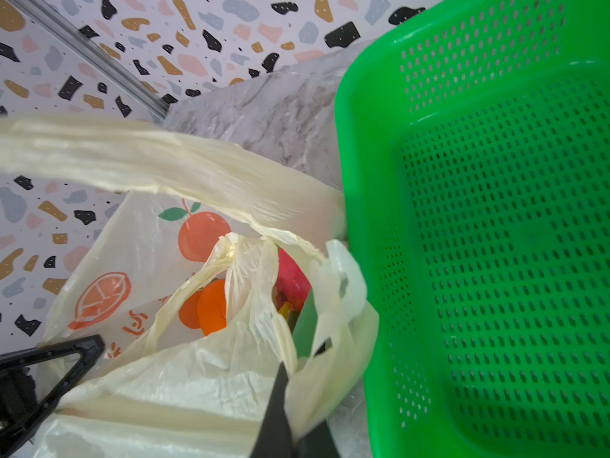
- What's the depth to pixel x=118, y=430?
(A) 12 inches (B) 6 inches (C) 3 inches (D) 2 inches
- B
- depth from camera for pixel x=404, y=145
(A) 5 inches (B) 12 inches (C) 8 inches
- B
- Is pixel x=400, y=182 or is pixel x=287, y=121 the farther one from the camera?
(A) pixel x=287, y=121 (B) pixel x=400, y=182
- A
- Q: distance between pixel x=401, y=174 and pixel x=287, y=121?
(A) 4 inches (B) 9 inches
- B
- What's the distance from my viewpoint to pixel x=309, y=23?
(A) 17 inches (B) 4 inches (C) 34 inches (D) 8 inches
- A
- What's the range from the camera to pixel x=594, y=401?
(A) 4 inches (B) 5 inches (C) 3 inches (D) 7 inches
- D
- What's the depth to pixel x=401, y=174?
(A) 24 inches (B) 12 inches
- B
